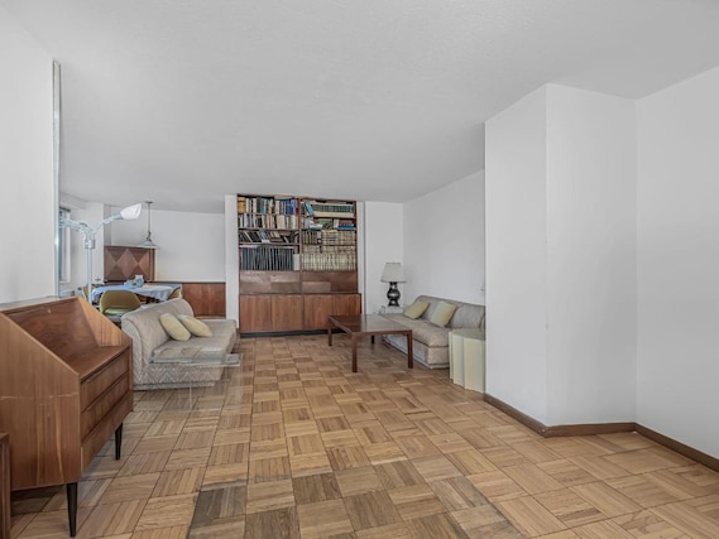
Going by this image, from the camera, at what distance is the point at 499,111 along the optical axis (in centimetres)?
286

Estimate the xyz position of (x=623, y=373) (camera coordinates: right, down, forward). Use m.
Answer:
(1.92, 0.75, 2.53)

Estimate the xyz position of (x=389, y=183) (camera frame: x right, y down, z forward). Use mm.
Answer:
(459, -1272, 5303)

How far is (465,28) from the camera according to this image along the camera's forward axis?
1820 mm

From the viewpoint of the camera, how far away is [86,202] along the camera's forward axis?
22.6 feet

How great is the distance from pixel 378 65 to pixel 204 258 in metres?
7.19

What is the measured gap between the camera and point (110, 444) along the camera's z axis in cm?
239

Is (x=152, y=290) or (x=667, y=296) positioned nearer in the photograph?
(x=667, y=296)

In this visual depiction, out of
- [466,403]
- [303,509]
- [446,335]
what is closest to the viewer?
[303,509]

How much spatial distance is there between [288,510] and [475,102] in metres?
2.87

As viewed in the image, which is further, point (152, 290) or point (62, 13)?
point (152, 290)

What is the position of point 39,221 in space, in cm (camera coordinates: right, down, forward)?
(-182, -27, 213)

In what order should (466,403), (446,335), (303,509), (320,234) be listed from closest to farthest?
(303,509) → (466,403) → (446,335) → (320,234)

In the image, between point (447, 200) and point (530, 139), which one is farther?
point (447, 200)

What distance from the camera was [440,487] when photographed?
1868 millimetres

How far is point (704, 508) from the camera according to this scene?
1.69m

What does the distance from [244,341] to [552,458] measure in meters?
4.67

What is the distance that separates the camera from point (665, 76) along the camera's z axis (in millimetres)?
2228

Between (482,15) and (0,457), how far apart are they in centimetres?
265

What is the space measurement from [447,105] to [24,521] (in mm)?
3410

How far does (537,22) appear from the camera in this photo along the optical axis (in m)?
1.76

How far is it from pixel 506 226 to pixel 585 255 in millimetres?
604

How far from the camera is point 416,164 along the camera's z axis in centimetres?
436
